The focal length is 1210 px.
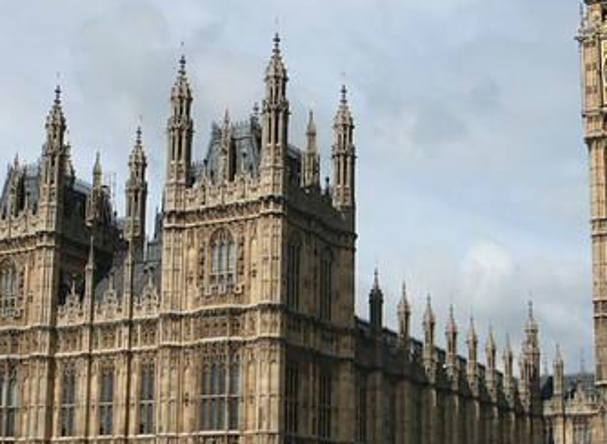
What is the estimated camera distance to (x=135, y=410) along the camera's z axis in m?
61.8

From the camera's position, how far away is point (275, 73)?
2420 inches

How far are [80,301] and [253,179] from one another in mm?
12593

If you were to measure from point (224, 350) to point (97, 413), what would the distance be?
876 centimetres

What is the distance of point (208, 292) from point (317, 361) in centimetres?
685

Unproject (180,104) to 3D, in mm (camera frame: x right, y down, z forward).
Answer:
(-6556, -6266, 64200)

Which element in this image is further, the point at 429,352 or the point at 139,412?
the point at 429,352

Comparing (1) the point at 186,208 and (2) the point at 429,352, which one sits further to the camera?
(2) the point at 429,352

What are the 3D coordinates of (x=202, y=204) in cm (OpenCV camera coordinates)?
(-518, -88, 6182)

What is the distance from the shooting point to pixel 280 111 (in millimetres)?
60822

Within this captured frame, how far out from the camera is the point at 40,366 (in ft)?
212

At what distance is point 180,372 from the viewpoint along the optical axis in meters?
60.4

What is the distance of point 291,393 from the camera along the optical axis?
59699mm

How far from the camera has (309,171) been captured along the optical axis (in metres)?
64.1

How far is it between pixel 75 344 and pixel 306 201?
582 inches

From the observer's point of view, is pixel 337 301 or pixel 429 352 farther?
pixel 429 352

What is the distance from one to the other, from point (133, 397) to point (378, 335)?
16.1 meters

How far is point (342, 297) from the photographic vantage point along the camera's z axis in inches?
2584

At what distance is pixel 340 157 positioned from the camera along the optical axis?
67.8 metres

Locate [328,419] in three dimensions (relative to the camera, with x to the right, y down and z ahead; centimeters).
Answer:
(127, 1037, 6379)

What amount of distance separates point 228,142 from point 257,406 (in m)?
13.9
